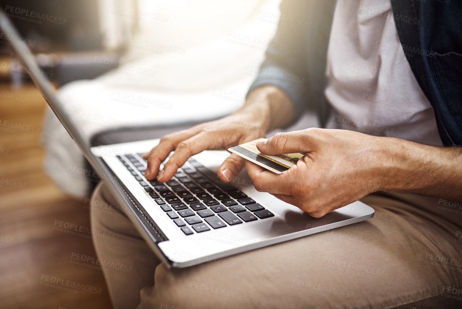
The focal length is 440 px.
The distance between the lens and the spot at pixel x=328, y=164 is 43.8 centimetres.
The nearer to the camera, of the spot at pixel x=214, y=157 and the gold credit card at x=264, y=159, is the gold credit card at x=264, y=159.
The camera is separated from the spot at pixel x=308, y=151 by 45.1 centimetres.
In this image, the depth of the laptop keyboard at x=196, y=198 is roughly 48.0 centimetres.
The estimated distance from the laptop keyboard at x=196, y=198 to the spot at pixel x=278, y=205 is 9.0 centimetres.
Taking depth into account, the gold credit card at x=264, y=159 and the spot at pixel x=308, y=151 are 5.0 centimetres apart.
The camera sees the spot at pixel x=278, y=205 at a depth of 46.8 centimetres.
